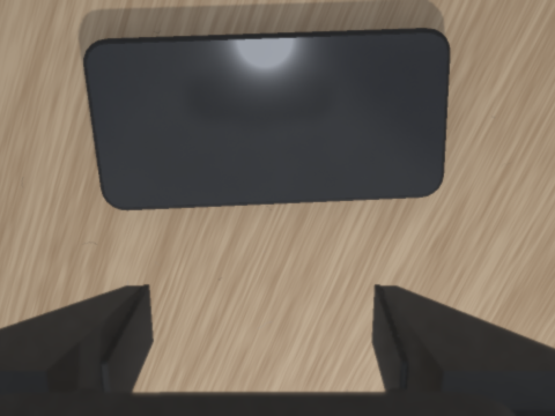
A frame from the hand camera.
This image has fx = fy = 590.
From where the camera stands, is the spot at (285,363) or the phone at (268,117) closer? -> The phone at (268,117) is nearer the lens.
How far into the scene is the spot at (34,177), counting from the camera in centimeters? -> The depth is 25.3 cm.
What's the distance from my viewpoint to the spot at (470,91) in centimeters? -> It's about 24.6 cm away.
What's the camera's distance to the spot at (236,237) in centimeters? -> 26.4 cm, roughly.
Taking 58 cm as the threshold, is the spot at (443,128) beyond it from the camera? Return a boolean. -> false
